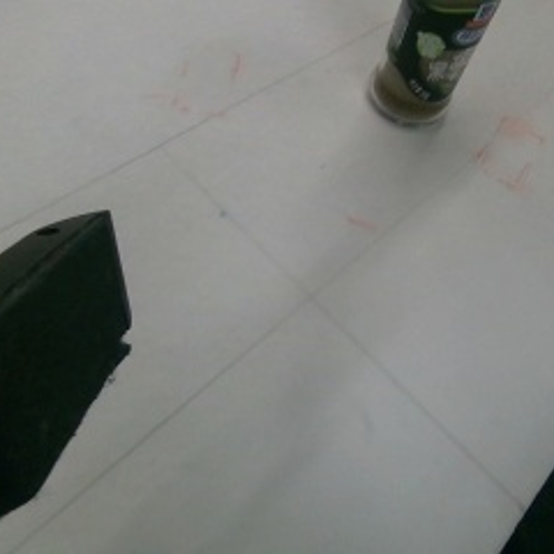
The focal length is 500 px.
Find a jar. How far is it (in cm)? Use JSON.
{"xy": [430, 58], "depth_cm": 21.4}
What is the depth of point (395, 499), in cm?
16.6
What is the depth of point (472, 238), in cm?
22.2
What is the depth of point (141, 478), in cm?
15.3
